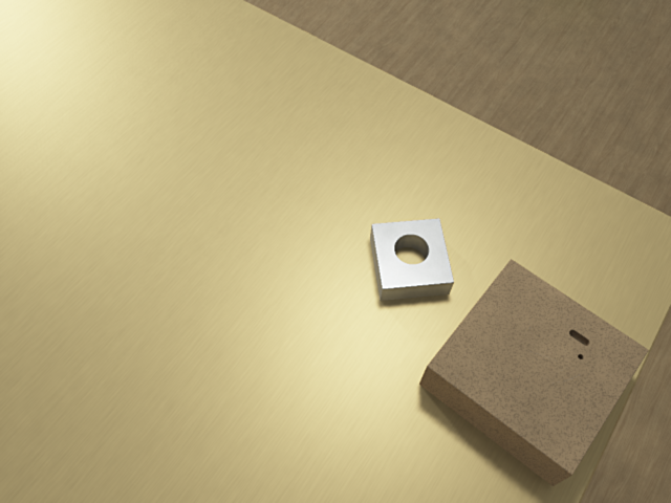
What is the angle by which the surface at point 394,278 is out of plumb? 90 degrees
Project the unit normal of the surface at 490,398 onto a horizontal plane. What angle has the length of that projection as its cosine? 90 degrees
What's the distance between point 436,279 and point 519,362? 10.9 centimetres
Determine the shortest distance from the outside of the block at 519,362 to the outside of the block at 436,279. 2.9 centimetres
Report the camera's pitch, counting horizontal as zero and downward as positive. 60 degrees
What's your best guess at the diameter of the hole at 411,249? 3.4 centimetres
